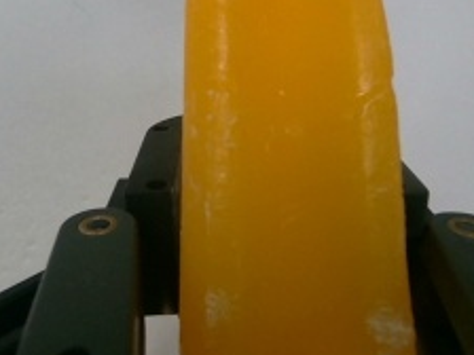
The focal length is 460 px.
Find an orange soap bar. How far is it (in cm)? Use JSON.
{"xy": [297, 320], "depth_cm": 6.8}
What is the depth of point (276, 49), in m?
0.077
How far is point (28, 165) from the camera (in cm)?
16.3
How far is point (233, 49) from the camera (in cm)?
7.6
